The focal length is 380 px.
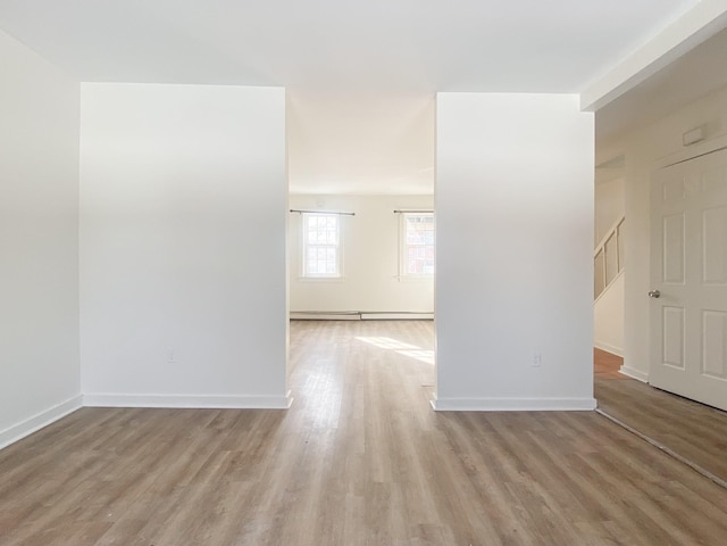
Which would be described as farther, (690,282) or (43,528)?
(690,282)

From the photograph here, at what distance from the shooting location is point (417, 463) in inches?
84.5

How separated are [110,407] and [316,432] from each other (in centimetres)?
169

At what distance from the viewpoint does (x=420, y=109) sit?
328 cm

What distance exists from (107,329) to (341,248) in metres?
4.94

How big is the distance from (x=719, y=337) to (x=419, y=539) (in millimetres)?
2991

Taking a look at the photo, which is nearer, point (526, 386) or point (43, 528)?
point (43, 528)

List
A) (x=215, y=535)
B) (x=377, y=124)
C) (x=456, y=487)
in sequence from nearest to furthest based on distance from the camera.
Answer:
(x=215, y=535), (x=456, y=487), (x=377, y=124)

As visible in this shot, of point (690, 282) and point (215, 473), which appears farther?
point (690, 282)

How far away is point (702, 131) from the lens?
10.1ft

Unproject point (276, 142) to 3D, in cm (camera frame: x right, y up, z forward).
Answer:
(-68, 102, 294)

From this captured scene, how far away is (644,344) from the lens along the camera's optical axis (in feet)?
12.2

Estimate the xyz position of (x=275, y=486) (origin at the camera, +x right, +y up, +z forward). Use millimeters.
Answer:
(-448, -1085, 1916)

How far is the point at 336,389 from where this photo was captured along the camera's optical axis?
3.41 meters

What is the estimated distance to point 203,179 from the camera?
2.95 metres

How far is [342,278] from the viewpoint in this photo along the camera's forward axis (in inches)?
297

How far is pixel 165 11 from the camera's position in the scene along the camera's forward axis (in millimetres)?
2049

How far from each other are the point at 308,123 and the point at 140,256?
191cm

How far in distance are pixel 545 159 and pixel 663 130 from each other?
4.81 feet

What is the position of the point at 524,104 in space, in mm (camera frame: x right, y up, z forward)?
(1273, 1335, 2979)

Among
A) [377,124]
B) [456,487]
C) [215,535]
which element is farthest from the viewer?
[377,124]

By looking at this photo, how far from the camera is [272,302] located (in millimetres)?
2934

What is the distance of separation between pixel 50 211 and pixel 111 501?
6.61 feet
